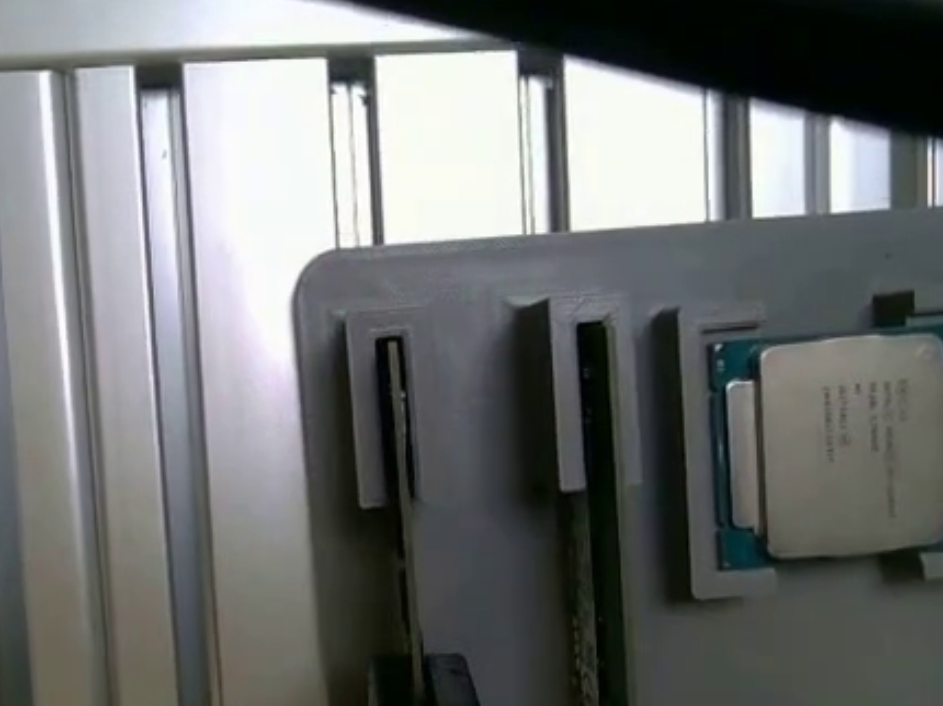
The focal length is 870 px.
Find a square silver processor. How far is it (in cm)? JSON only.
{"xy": [858, 435], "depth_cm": 16.4}
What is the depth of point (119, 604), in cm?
18.3
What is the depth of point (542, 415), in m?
0.17
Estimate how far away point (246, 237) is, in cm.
17.9
